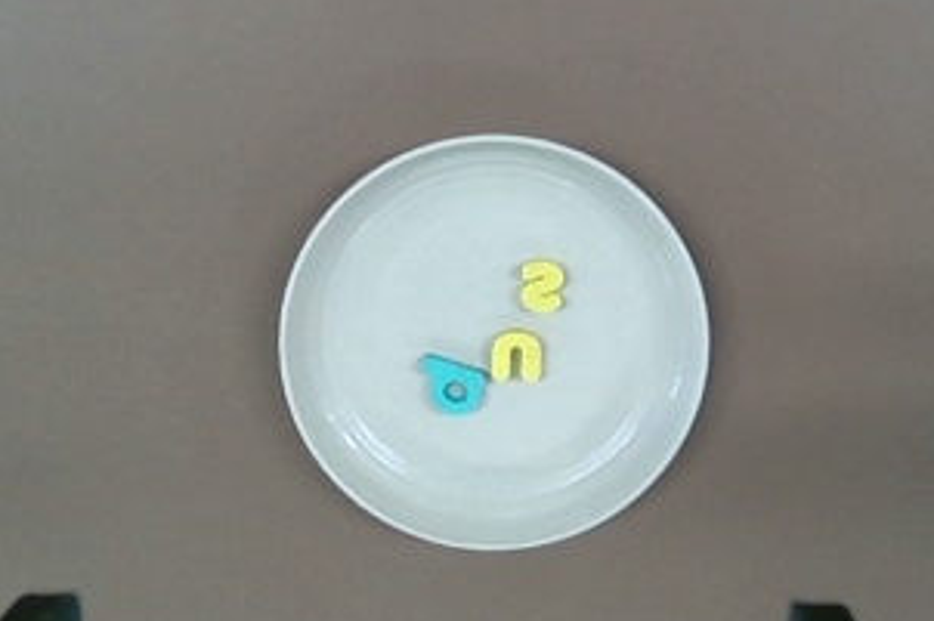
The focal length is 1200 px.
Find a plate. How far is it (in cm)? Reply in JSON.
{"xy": [493, 350], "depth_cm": 56.9}
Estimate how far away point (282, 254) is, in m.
0.571
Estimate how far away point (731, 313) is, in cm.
57.5
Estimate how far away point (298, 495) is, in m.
0.589
